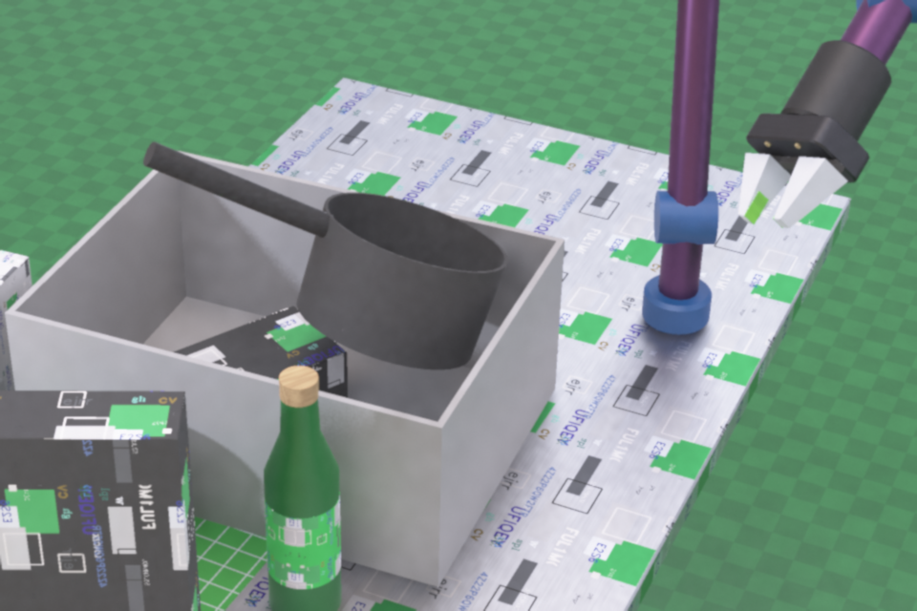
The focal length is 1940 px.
### What distance separates the bottle at [302, 503] from the camera?
[A] 1.51 m
[B] 3.14 m
[A]

### What distance separates the pot at [369, 277] from the camera?
[A] 1.65 m
[B] 2.57 m
[A]

### What distance separates the surface at [243, 237] from the camera?
[A] 0.87 m
[B] 4.15 m
[C] 1.90 m
[C]

### What distance separates the surface at [804, 387] from the camera?
[A] 1.09 m
[B] 1.82 m
[C] 3.05 m
[C]

### What distance separates the surface at [669, 188] from the camera?
[A] 1.88 m
[B] 3.21 m
[C] 1.10 m
[A]

### What distance separates the surface at [211, 509] from the camera?
[A] 1.68 m
[B] 2.80 m
[C] 1.01 m
[A]

